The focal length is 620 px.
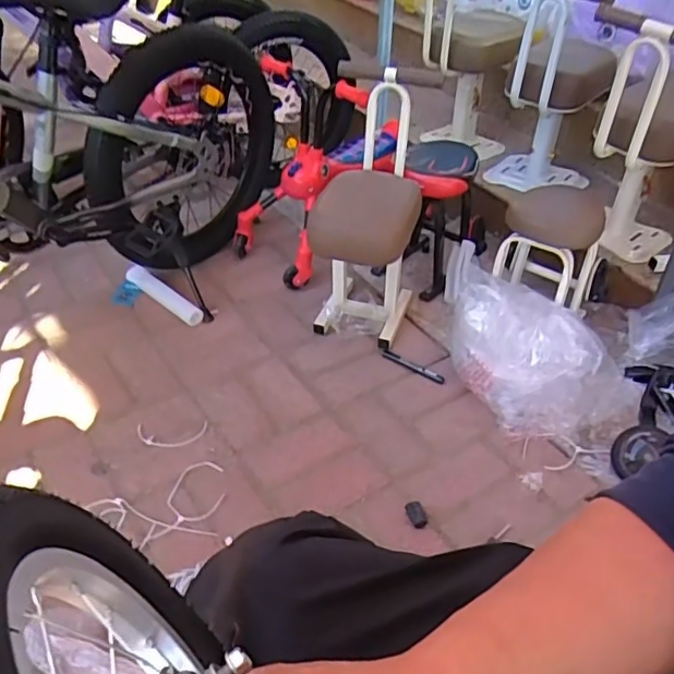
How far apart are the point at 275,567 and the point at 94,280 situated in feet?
3.887

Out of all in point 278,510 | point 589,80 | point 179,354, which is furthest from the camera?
point 589,80

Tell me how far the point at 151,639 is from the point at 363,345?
0.970 meters

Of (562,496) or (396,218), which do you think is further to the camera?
(396,218)

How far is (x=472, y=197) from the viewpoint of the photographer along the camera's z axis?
1.605m

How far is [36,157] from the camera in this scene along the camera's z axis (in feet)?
3.645

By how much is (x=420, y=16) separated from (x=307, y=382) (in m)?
1.346

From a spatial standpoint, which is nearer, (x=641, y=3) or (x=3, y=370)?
(x=3, y=370)

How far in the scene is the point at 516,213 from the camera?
122.3cm

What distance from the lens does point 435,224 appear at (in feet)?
4.998

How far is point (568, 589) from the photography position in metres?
0.300

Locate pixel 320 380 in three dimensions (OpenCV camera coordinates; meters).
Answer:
(-0.033, 0.088, 1.224)

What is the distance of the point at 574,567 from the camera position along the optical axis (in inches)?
12.13

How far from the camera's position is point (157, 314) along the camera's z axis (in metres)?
1.364

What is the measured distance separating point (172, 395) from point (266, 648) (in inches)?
32.89

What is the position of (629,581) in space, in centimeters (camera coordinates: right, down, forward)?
(14.8, 12.4, 30.0)

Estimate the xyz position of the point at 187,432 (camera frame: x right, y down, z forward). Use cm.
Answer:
(-27.1, 17.5, 111.0)

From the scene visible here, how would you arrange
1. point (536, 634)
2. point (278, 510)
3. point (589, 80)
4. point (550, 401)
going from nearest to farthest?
point (536, 634) < point (278, 510) < point (550, 401) < point (589, 80)

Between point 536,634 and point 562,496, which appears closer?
point 536,634

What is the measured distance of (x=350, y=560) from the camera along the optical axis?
17.18 inches

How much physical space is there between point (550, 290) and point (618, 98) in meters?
0.413

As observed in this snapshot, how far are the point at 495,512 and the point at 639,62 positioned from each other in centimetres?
109.9

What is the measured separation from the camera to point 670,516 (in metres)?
0.329
